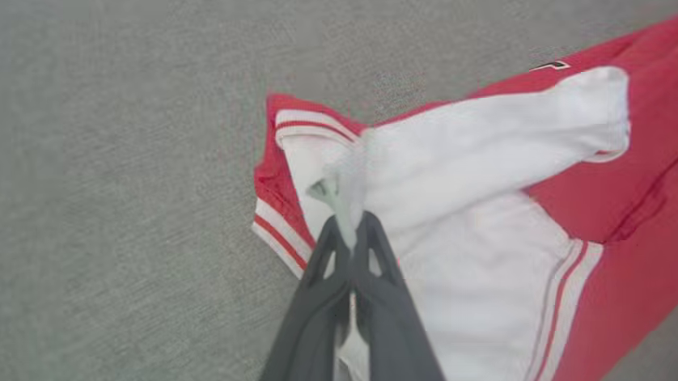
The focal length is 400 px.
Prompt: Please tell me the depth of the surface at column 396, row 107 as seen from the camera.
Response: 24.7 cm

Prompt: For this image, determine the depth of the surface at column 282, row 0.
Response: 27.4 cm

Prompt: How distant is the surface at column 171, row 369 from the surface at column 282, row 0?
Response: 23.3 cm

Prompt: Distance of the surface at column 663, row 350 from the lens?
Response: 22.0 cm

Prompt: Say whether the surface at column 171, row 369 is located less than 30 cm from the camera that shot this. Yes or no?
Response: Yes

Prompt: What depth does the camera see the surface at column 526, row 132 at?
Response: 20.4 cm

